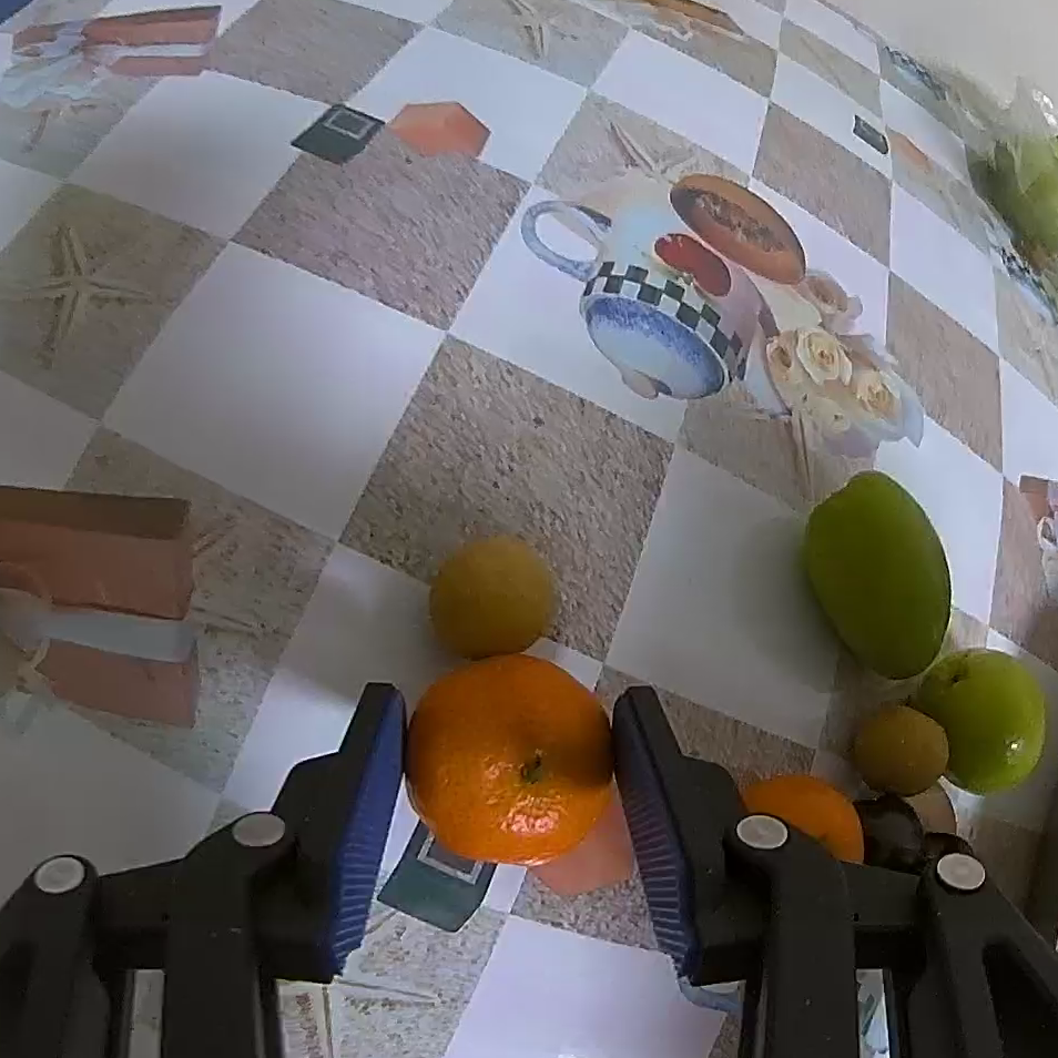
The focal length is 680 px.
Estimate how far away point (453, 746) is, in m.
0.111
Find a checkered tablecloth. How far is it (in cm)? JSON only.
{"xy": [224, 363], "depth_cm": 15.4}
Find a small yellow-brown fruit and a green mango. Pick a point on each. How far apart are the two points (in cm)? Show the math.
Small yellow-brown fruit: at (490, 598), depth ≈ 13.2 cm
Green mango: at (876, 573), depth ≈ 14.7 cm
Offset across the image ≈ 9.3 cm
Depth offset = 14.7 − 13.2 = 1.5 cm
Total distance = √(offset across the image² + depth offset²) = √(9.3² + 1.5²) = 9.4 cm
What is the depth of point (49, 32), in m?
0.173
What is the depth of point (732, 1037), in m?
0.131
